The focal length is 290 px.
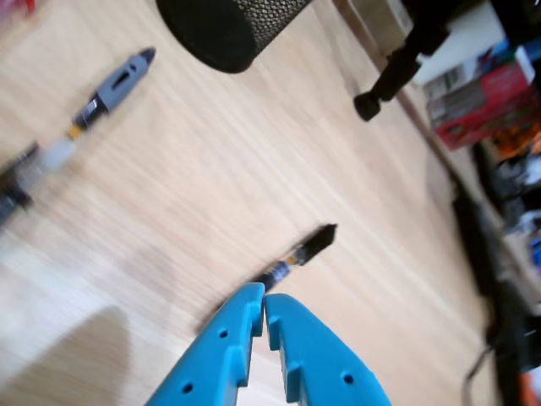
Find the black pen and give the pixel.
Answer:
(298, 250)

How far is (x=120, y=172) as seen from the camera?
0.15m

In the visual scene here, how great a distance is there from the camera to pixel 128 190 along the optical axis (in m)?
0.15
